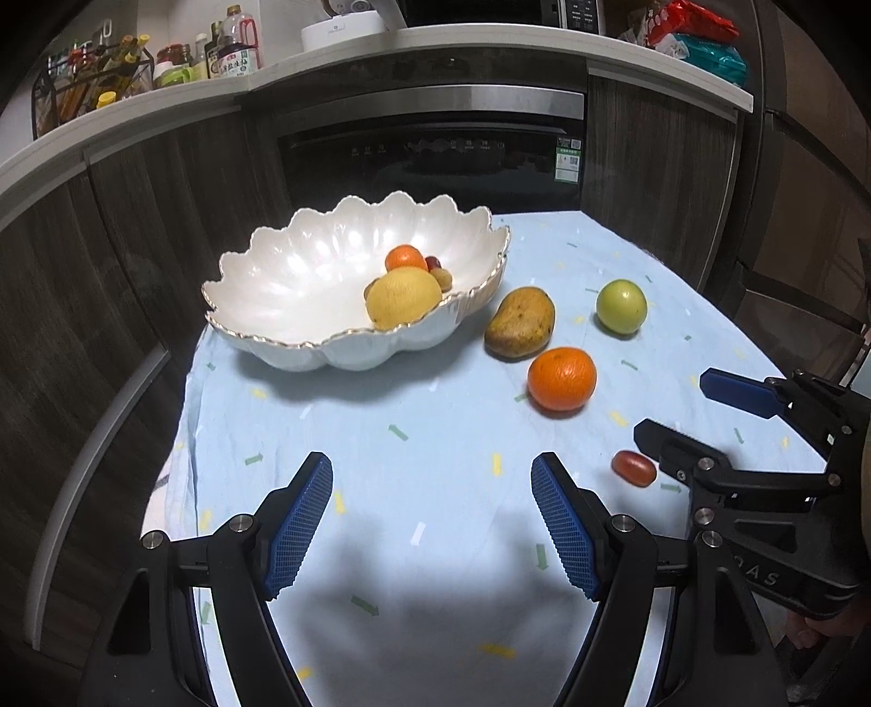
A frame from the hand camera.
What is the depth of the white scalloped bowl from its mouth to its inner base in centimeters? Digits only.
6.3
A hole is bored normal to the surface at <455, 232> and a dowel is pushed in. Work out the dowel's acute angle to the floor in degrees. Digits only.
33
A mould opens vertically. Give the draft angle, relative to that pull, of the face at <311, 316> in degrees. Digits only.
85
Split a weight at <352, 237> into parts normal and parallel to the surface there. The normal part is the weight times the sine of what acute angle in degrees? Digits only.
45
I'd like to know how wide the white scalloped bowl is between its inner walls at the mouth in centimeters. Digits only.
27.1
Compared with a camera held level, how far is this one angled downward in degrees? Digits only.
42
